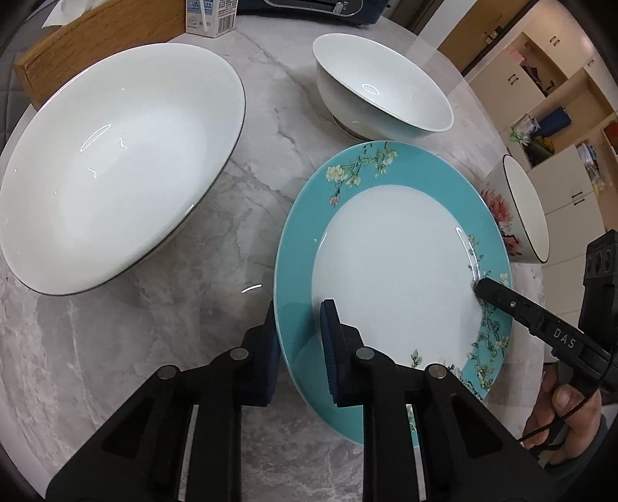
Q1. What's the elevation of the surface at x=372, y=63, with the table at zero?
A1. Its height is 45 mm.

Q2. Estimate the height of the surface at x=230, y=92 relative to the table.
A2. It's 58 mm up.

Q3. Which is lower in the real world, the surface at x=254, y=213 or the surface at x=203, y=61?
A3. The surface at x=254, y=213 is lower.

